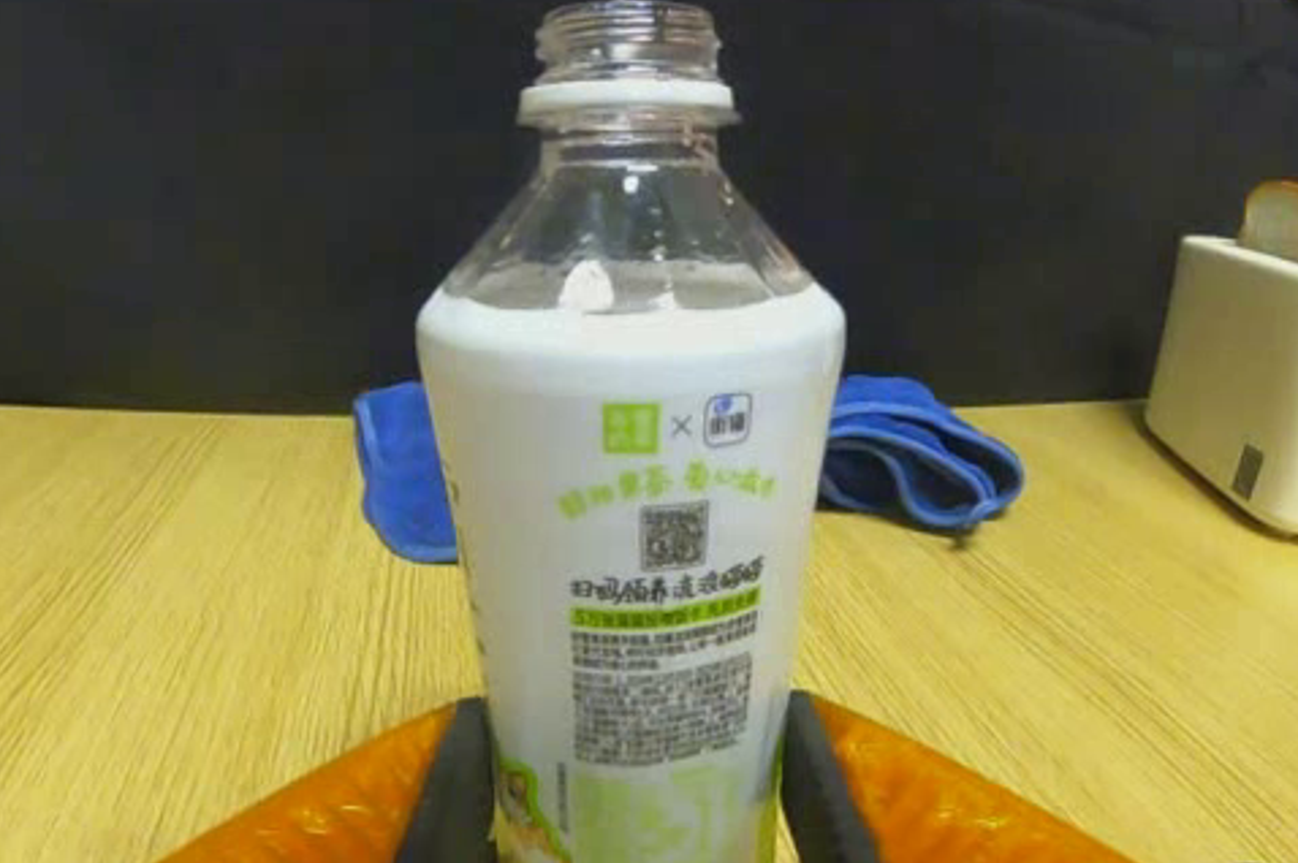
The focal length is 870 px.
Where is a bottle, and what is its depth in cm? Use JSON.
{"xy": [623, 332], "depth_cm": 9.2}
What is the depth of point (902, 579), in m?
0.330
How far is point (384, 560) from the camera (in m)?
0.339
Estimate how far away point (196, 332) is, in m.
0.446
